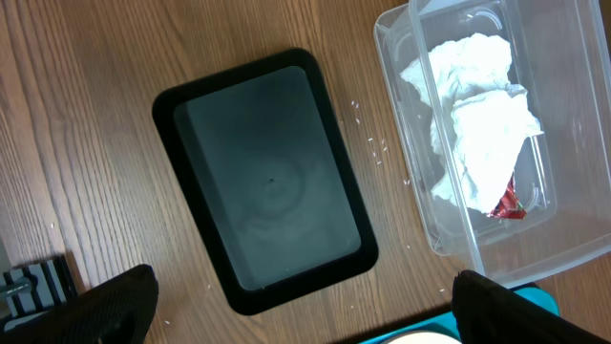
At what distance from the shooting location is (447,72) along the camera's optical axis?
38.3 centimetres

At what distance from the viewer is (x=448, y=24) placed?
0.388m

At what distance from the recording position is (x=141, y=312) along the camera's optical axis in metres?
0.087

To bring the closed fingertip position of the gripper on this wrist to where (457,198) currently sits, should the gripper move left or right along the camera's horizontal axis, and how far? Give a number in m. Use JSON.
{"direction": "right", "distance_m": 0.154}

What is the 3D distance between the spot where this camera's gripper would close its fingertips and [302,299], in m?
0.341

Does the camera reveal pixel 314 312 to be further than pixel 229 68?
Yes

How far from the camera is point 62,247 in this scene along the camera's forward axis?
36.8 cm

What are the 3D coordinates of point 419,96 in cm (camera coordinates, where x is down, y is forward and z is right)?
(-9.6, 38.5, 14.1)

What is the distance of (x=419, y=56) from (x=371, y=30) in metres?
0.114

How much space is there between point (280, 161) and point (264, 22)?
6.55 inches

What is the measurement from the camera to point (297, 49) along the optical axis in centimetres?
36.5

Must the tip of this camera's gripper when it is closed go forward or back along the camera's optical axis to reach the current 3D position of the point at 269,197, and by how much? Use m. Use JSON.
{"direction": "forward", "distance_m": 0.294}

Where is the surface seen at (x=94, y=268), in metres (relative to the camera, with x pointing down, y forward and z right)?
(0.116, 0.374, -0.258)

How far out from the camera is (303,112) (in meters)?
0.381

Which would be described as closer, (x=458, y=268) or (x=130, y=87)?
(x=130, y=87)

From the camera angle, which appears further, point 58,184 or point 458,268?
point 458,268

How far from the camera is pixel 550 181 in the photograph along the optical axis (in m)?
0.416

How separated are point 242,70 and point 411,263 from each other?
332 mm

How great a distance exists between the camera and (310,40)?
1.234 feet

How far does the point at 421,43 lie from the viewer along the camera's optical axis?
0.290 metres

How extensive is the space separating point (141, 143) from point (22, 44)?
0.164 metres

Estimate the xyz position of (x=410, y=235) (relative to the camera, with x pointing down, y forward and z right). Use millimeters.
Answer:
(84, 416, 139)

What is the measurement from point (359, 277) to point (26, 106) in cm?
45.0

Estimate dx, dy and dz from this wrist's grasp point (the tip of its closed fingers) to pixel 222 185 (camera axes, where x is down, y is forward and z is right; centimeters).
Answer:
(-1.8, 28.6, -10.2)

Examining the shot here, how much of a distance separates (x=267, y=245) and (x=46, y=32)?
0.351m
